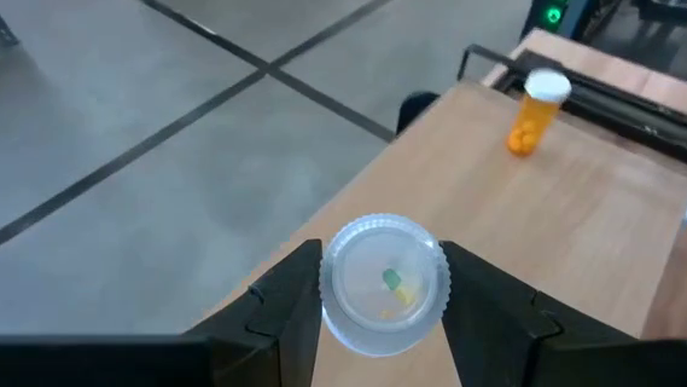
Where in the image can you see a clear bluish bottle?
(383, 282)

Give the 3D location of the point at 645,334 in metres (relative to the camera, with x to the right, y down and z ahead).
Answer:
(0.280, 0.130, 0.354)

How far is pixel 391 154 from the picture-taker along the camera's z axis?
0.972ft

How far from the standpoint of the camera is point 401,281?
0.093m

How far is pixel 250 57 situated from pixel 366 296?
212.4 cm

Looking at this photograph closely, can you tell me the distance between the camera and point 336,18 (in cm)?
222.3

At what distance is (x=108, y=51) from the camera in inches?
82.65

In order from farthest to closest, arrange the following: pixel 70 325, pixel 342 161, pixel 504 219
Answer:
pixel 342 161, pixel 70 325, pixel 504 219

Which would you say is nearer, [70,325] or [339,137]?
[70,325]

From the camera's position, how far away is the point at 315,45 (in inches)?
81.19

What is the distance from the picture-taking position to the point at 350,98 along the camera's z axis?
177.4 centimetres

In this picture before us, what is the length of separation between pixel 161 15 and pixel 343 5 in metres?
1.089

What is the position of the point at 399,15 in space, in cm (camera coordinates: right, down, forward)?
(32.2, -103.0, 224.5)

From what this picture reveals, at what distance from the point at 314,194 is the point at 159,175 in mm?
625

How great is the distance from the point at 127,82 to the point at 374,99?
1225 millimetres

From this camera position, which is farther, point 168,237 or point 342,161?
point 342,161

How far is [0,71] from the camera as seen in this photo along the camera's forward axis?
1999 mm

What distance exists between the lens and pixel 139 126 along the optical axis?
5.666 feet
